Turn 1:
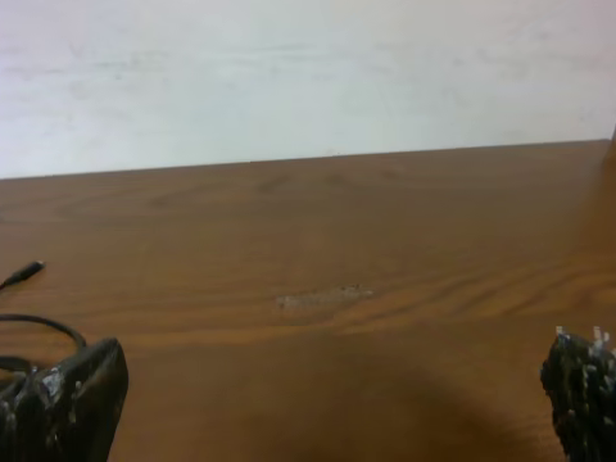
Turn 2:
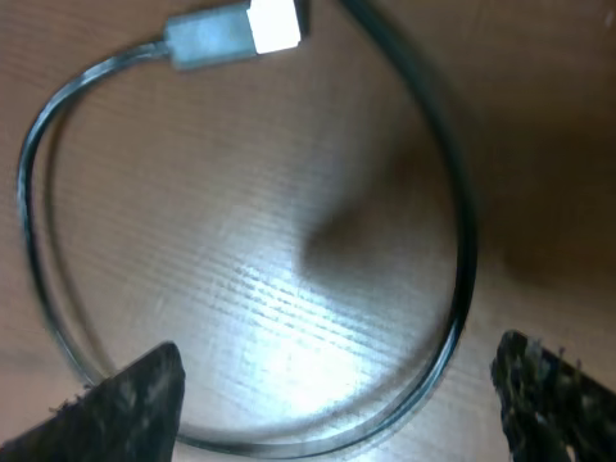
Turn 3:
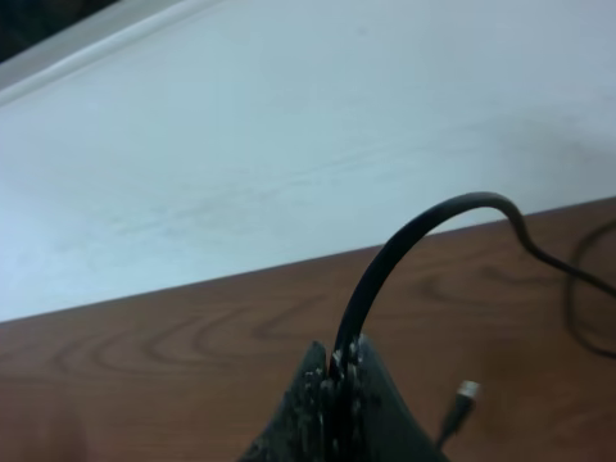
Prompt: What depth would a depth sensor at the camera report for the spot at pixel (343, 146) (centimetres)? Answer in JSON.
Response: {"answer_cm": 44.8}

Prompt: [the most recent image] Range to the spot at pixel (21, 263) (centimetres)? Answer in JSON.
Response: {"answer_cm": 69.1}

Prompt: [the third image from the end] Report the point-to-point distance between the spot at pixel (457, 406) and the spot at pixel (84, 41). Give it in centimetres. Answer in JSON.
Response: {"answer_cm": 55.9}

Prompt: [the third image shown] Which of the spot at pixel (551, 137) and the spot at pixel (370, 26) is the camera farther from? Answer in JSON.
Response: {"answer": "spot at pixel (551, 137)"}

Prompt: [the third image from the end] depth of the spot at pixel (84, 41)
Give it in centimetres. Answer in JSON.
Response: {"answer_cm": 51.2}

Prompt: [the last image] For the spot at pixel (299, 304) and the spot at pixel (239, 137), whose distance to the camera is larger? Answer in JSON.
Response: {"answer": "spot at pixel (299, 304)"}

